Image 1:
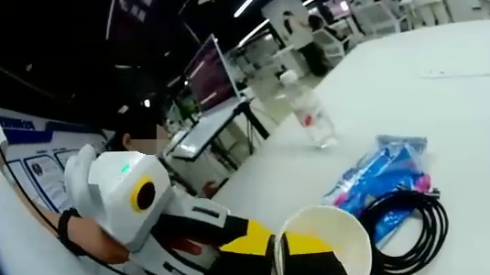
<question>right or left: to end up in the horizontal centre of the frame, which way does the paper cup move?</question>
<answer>left</answer>
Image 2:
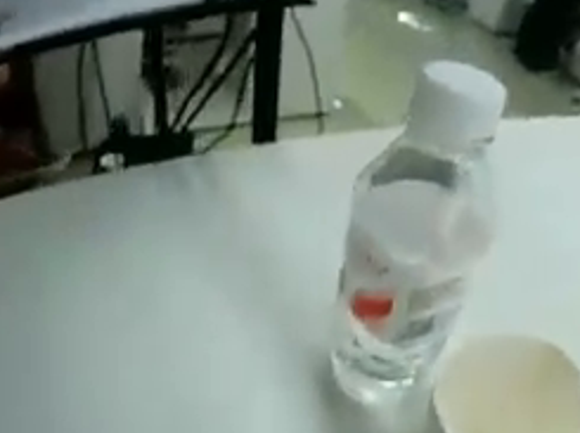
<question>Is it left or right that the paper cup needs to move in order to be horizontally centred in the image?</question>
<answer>left</answer>
